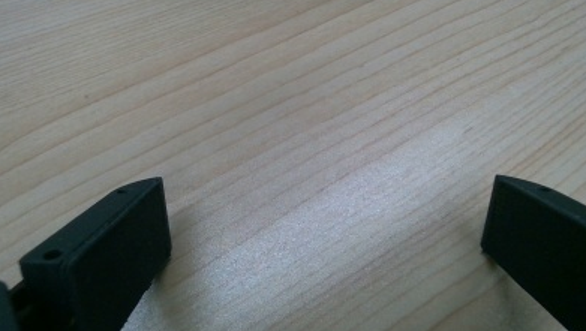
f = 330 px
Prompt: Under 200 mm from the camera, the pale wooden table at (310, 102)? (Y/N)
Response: Y

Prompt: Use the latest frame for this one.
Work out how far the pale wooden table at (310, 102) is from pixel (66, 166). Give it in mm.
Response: 118

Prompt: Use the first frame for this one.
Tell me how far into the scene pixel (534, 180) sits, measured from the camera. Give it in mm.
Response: 142

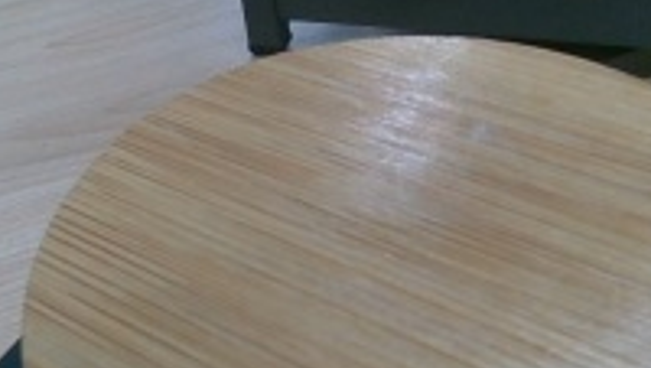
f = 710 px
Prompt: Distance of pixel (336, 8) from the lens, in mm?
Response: 243

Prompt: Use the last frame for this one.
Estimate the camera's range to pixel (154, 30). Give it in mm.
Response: 283

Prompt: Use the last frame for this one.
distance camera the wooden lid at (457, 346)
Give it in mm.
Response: 52

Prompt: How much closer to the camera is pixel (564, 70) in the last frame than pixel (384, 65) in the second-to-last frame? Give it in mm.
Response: 96

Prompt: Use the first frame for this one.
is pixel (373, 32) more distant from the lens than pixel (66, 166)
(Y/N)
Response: Y

